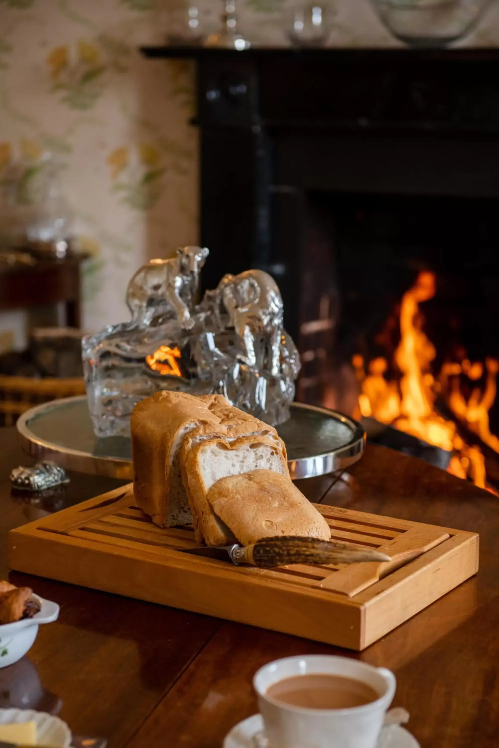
Query: How far does the round silver tray at (113, 455) lie from the point of view of this shot?
Result: 1.68 m
Query: Need the farther of the silver turtle ornament at (39, 476) and the slotted bread board at (248, 589) from the camera.
Result: the silver turtle ornament
Query: Please, the length of the round silver tray at (113, 455)?
Result: 0.40 m
Query: Check the length of the slotted bread board at (248, 589).
Result: 0.42 m
